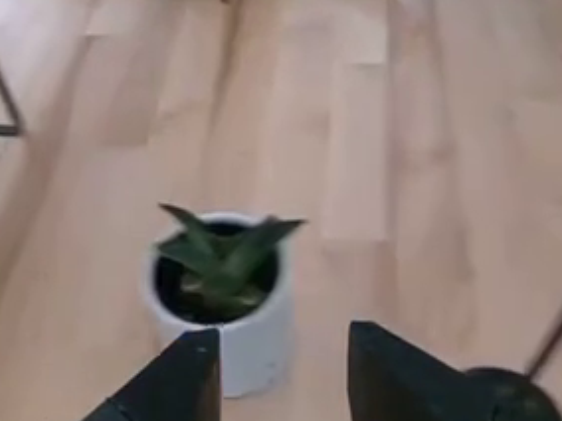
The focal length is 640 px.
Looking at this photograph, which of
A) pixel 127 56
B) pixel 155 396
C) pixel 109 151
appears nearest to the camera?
pixel 155 396

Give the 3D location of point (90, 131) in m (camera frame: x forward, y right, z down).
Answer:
(0.506, -0.154, -0.063)

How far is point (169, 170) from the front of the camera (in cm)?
47.3

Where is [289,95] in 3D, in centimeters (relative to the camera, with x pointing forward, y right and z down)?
(52.7, 0.6, -9.2)

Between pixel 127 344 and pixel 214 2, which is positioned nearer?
pixel 127 344

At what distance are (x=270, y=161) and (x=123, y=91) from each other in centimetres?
15.4

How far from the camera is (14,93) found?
1.785ft

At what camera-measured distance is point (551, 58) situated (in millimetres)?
548

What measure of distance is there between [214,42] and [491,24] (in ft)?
0.797

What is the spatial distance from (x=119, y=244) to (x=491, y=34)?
367mm

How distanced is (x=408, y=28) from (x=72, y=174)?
1.044ft

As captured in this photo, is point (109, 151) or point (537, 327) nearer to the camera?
point (537, 327)

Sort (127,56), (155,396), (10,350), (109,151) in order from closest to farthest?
1. (155,396)
2. (10,350)
3. (109,151)
4. (127,56)

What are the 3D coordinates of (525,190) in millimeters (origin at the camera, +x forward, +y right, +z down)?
(451, 165, -13)

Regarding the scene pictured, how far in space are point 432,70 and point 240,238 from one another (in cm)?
29.4

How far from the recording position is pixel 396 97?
1.707 feet

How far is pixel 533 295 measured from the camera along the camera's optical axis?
39.4cm

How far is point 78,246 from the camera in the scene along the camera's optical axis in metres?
0.427

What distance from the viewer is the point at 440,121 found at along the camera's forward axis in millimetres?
500

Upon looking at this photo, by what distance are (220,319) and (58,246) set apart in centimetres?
16.8

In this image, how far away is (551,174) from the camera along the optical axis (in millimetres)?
461

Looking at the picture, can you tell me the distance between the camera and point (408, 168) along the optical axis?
1.534 ft

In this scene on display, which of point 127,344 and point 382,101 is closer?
point 127,344
